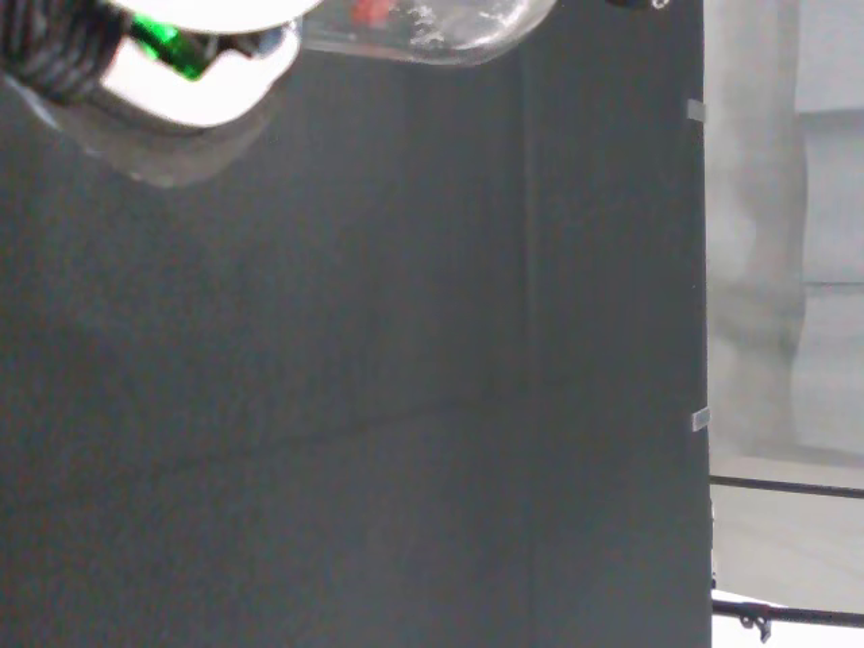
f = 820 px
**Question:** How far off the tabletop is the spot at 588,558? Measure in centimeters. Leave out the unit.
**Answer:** 0.0

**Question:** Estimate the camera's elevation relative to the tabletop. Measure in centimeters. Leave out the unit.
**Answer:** 29.9

